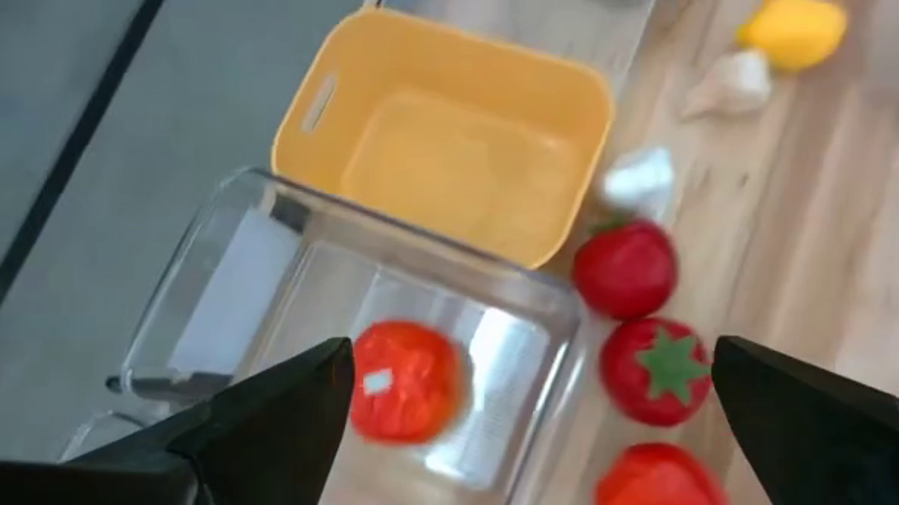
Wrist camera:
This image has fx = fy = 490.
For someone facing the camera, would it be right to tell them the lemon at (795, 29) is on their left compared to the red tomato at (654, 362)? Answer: yes
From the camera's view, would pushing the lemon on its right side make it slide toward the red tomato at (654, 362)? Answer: yes
